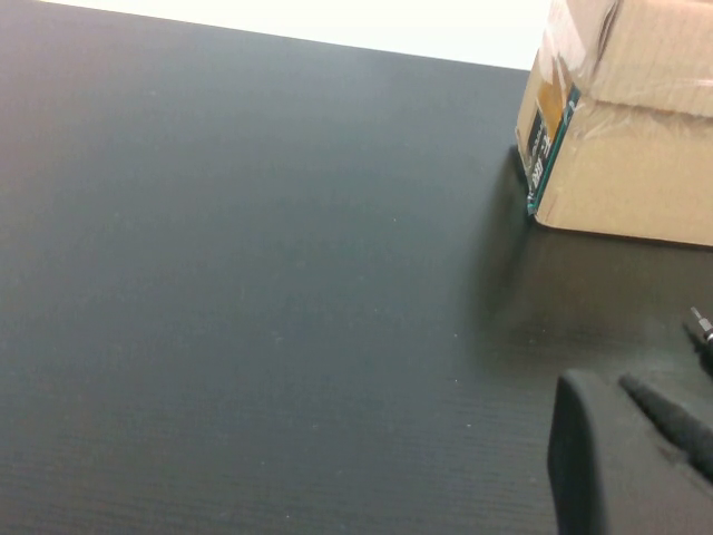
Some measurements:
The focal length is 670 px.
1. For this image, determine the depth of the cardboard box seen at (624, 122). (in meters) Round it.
About 0.34 m
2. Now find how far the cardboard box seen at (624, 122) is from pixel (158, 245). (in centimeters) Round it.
About 24 cm
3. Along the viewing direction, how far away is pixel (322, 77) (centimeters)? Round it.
About 50 cm
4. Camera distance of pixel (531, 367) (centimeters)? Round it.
About 30 cm
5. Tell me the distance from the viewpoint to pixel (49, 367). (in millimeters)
About 270 mm
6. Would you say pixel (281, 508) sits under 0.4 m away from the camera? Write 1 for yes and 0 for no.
1
